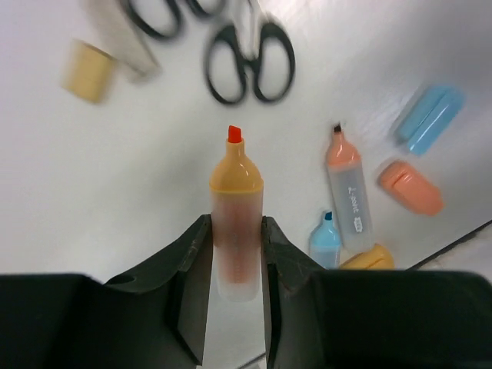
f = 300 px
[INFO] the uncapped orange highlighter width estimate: 2.3 centimeters
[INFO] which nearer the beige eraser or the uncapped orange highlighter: the uncapped orange highlighter
